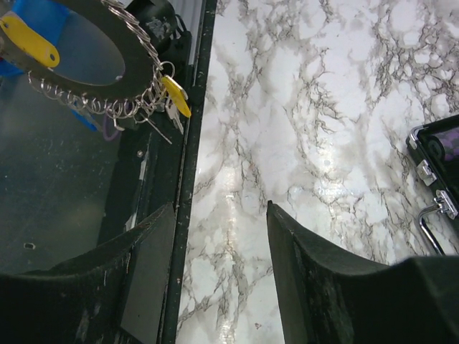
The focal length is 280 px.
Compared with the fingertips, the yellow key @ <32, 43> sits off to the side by 15 centimeters to the left.
